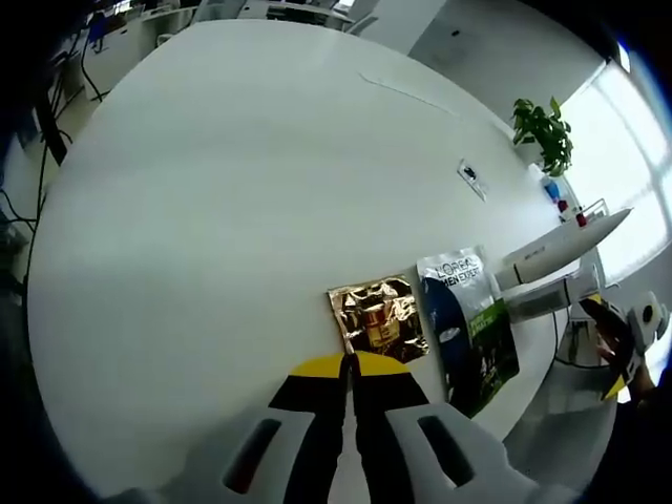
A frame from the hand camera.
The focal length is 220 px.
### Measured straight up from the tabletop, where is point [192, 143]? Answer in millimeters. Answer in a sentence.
Its height is 0 millimetres.

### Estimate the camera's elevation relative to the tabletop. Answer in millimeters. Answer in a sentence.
It's 130 millimetres up.

